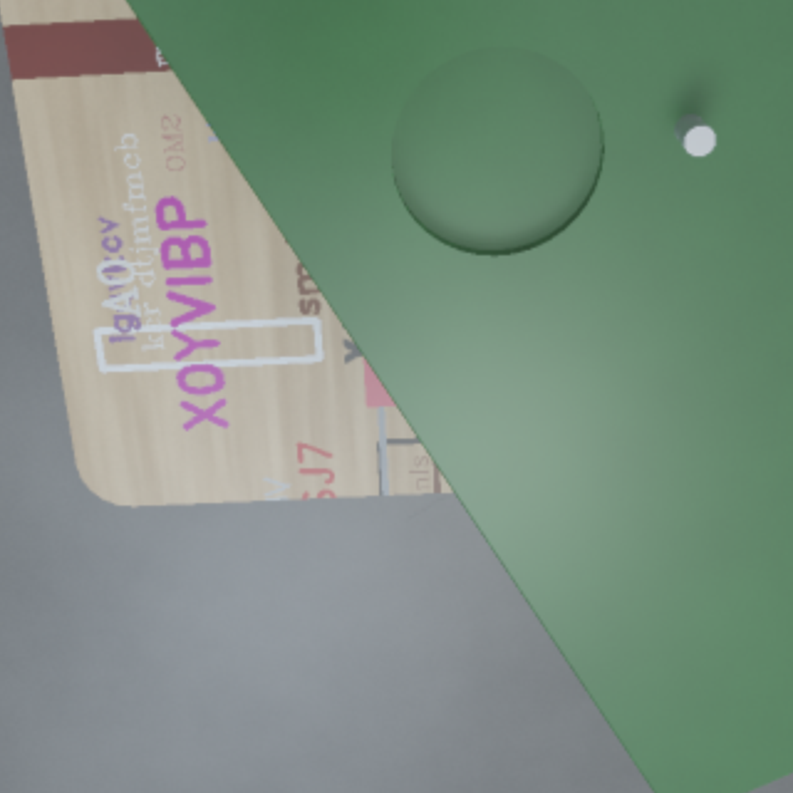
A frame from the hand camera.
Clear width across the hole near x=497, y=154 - 4cm
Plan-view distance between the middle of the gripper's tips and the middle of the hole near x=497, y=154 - 5cm
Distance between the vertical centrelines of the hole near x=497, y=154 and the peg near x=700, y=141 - 3cm
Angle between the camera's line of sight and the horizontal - 65°
